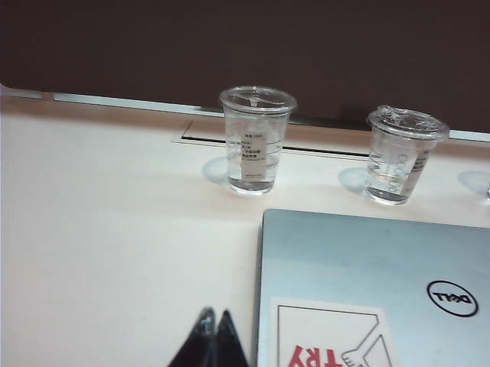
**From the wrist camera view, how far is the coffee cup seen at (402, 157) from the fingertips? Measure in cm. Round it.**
39 centimeters

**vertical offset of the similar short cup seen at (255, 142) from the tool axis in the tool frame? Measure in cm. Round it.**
8 centimeters down

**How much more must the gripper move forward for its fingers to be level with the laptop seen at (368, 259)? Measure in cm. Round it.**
19 centimeters

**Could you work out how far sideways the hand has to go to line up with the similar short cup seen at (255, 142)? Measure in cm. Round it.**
1 centimeter to the right

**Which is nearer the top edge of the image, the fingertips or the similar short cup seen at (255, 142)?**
the similar short cup seen at (255, 142)

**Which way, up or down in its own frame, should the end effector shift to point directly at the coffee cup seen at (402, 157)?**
down

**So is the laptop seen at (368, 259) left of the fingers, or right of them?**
right

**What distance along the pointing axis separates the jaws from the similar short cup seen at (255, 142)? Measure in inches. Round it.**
13 inches

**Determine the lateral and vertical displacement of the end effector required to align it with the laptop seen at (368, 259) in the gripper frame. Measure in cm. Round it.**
12 centimeters right / 14 centimeters down

